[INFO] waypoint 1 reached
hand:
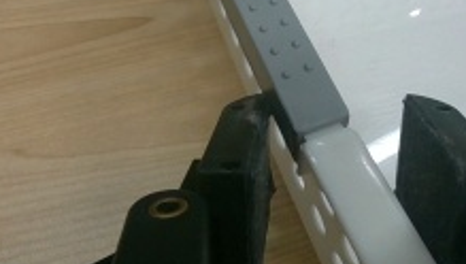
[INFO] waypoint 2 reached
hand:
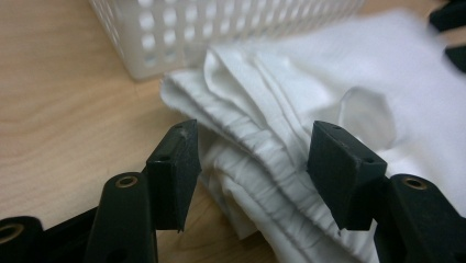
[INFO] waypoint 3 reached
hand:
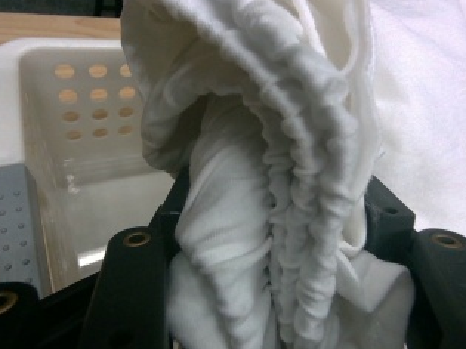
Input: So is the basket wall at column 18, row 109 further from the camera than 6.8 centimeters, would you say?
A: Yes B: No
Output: A
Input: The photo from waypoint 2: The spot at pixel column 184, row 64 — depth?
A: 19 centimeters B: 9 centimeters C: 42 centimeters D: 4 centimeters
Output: A
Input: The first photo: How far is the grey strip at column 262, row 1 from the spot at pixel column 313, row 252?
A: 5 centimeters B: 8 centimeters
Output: B
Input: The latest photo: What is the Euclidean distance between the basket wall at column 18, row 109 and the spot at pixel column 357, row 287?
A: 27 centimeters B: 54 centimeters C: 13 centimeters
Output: C
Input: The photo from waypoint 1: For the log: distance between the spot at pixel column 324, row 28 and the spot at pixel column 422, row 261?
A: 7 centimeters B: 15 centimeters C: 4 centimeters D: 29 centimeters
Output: B
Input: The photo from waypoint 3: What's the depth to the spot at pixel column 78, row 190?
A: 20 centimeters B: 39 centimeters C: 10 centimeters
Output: A
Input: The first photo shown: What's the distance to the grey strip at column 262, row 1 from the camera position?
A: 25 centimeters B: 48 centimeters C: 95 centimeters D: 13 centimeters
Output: D
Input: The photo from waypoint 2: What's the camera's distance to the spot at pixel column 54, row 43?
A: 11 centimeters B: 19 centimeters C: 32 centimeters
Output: B
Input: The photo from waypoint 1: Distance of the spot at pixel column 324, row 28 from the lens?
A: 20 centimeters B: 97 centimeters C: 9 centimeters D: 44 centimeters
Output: A
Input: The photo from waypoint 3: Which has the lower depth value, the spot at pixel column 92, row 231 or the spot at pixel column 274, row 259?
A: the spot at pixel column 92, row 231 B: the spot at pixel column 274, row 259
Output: B
